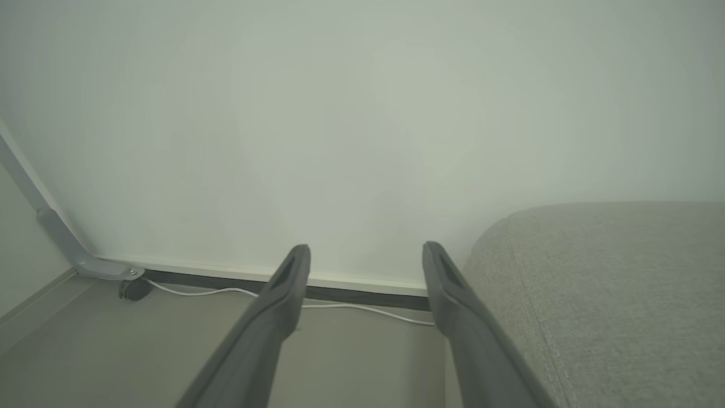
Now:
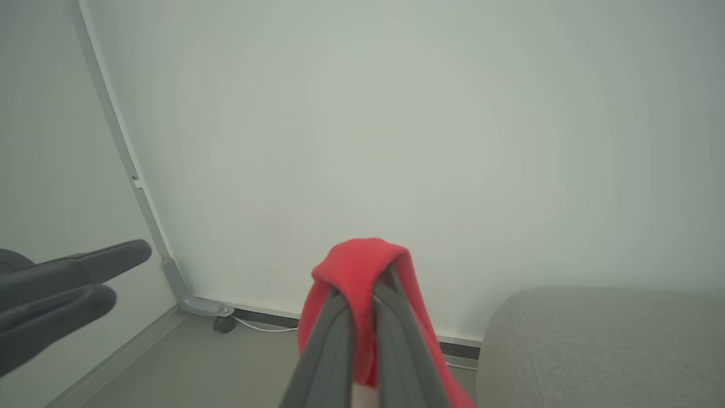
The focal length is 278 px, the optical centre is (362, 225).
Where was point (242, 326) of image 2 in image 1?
[158, 291]
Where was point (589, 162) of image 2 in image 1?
[613, 14]
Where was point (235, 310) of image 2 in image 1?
[147, 272]
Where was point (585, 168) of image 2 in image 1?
[606, 23]
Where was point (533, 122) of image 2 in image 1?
out of view
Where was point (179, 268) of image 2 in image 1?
[69, 222]
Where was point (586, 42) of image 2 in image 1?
out of view
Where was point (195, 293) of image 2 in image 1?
[96, 254]
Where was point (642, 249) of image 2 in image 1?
[668, 156]
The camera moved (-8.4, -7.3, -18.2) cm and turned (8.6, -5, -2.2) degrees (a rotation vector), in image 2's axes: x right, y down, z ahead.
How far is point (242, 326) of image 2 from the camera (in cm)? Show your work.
Same point in image 1: (158, 291)
Lens distortion: small
With the camera's turn undone = (158, 291) rotated by (-8.6, 5, 2.2) degrees = (182, 324)
Disparity in x = 182 − 242 = -60 px
Pixels from centre = 182 − 362 = -180 px
Depth = (focal length × move right − pixels from centre × move ahead) / disparity = (278 × (-8.4) − (-180) × (-18.2)) / (-60) = (-2335.2 − 3276) / (-60) = -5611.2 / (-60) = 93.5 cm
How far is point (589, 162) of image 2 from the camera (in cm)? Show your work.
Same point in image 1: (613, 14)
Lens distortion: too large to triangulate
Estimated depth ≈ 48.6 cm
